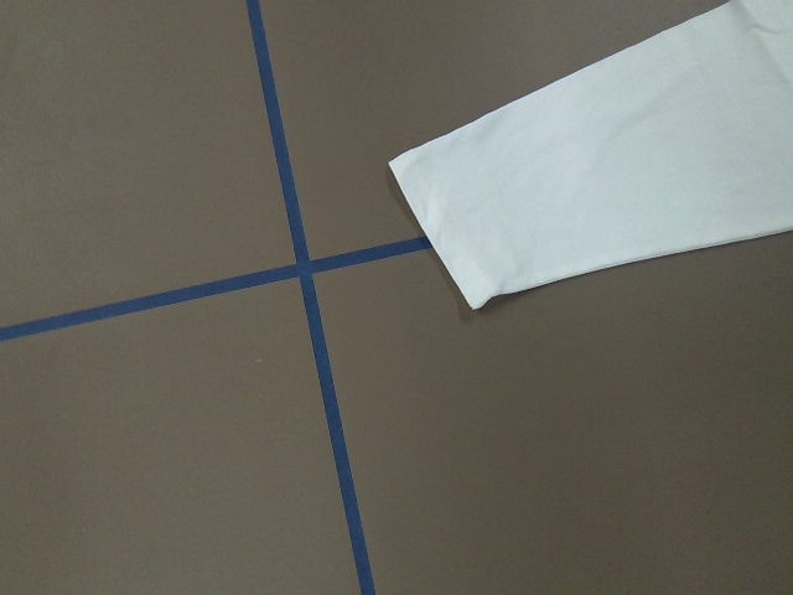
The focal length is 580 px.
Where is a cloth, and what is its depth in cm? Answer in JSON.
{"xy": [651, 154], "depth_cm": 43.4}
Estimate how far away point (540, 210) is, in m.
0.432
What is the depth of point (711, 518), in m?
0.409
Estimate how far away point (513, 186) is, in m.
0.434
